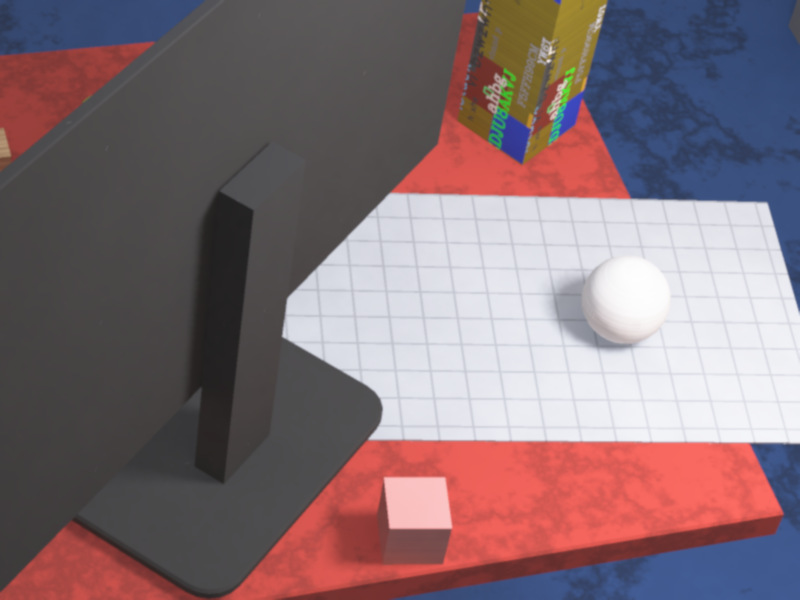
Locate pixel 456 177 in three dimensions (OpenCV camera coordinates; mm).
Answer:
(45, -99, 1699)

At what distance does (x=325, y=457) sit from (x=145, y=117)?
0.416m

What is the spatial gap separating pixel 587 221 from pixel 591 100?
1.312 meters

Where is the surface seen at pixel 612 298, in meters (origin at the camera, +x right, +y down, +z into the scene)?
(0.156, -0.001, 1.553)

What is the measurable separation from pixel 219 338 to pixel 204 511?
0.146 meters

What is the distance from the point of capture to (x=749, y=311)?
1638mm

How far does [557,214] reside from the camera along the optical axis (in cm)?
168.3

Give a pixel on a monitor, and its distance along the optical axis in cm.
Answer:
(200,279), 130.5 cm

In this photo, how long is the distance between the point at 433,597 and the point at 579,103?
81.4cm

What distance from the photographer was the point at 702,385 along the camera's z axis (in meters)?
1.581

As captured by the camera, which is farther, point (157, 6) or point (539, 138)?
point (157, 6)

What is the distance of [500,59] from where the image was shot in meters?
1.668

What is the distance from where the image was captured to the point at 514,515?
147.9 cm

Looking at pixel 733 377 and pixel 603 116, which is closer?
pixel 733 377

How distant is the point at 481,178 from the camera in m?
1.702

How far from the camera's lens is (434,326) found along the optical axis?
158.6cm

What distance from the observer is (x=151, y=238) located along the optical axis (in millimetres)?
1210

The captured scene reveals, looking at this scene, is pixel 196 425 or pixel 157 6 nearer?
pixel 196 425
